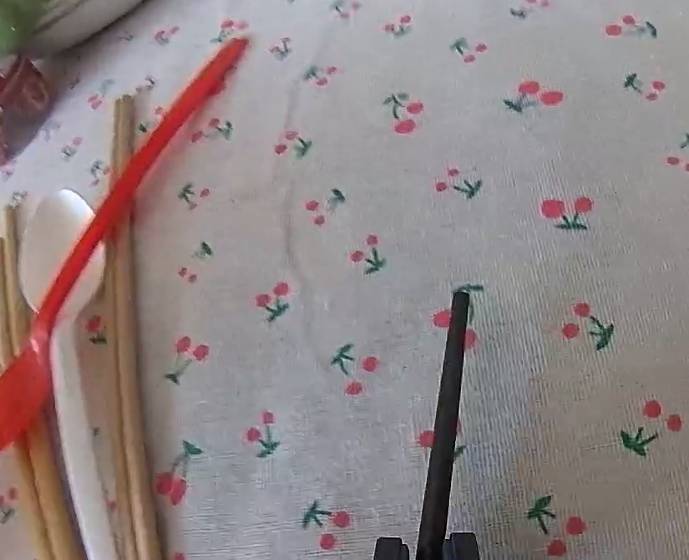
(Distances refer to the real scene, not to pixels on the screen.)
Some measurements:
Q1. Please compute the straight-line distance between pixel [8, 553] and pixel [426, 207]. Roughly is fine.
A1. 174 mm.

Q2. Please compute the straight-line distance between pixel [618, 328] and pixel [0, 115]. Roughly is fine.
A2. 286 mm.

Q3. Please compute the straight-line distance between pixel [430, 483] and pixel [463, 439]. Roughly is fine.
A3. 16 mm.

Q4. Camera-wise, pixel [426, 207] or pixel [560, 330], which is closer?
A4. Pixel [560, 330].

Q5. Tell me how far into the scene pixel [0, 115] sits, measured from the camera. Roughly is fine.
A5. 266 mm.

